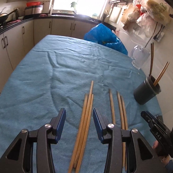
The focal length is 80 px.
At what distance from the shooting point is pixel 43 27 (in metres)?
1.00

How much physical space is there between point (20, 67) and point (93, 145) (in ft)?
1.03

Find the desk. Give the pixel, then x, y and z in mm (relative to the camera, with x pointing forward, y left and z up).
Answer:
[40,82], at (199, 125, 12)

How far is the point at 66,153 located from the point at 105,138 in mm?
116

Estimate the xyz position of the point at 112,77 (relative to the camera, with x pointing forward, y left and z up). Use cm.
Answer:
(31.0, -10.4, 3.4)

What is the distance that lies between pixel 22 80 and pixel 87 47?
36.4 cm

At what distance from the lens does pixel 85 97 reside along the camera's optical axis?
0.21 m

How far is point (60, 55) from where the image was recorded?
300mm

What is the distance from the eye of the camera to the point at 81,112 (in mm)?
187

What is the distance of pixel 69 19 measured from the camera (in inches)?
38.47

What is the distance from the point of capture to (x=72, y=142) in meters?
0.14

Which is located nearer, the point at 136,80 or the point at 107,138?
the point at 107,138

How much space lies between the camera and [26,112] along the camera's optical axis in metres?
0.14

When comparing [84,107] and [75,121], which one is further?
[84,107]

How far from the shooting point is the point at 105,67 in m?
0.34

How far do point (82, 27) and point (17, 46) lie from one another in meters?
1.06

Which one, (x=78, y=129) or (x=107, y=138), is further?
(x=78, y=129)

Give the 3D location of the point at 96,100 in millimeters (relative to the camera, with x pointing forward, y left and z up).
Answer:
(223, -29, -37)
